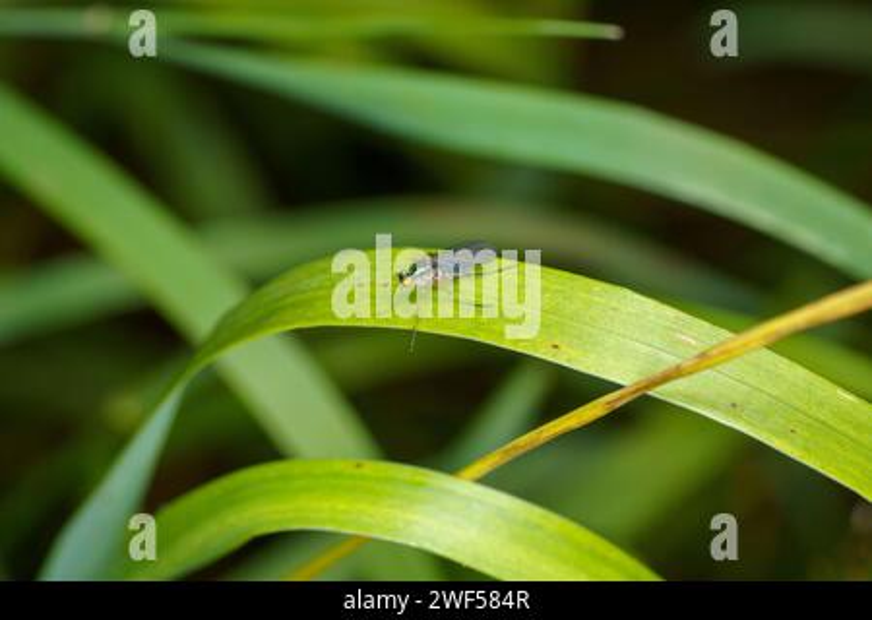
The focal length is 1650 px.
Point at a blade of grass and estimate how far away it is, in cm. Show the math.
Position in the image: (384, 516)
Edge pixels: (159, 512), (652, 574)
Apparent size = √((652 - 159)² + (574 - 512)²) = 497 px
True size ≈ 3.2 cm
Distance = focal length · true size / apparent size = 1650 · 3.2 / 497 = 10.6 cm
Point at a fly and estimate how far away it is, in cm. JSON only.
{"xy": [444, 268], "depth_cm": 11.4}
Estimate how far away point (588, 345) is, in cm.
10.4
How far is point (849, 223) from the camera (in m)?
0.130
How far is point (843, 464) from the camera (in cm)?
10.4
